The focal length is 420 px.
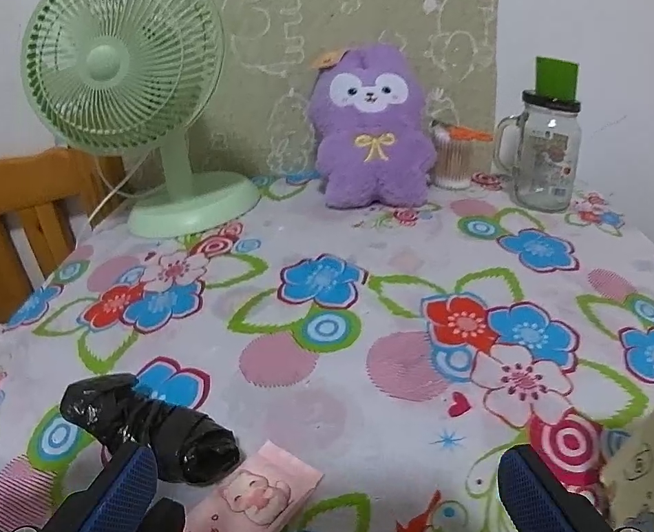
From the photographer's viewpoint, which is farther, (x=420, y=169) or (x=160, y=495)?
(x=420, y=169)

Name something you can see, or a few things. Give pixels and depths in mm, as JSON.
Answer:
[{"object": "pack", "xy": [244, 522], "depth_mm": 166}, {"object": "roll", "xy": [155, 432], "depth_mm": 195}]

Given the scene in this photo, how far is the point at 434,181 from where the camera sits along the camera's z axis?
21.25 inches

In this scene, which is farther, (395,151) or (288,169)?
(288,169)

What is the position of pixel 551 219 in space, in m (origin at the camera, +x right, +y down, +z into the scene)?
(0.263, -0.062, 0.449)

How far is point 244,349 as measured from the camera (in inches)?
11.33

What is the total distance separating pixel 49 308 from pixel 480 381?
391 mm

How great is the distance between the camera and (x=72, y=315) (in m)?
0.343

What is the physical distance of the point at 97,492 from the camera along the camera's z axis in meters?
0.076

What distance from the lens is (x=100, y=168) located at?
56.4 centimetres

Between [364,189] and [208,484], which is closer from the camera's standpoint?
[208,484]

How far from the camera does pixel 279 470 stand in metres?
0.194

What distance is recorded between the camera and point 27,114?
0.549 metres

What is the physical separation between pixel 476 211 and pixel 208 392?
1.165 ft

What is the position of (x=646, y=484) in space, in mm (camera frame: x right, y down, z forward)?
(137, 86, 124)

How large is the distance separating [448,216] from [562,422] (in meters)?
0.285

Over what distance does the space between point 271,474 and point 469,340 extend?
163 mm

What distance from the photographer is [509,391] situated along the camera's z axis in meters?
0.236
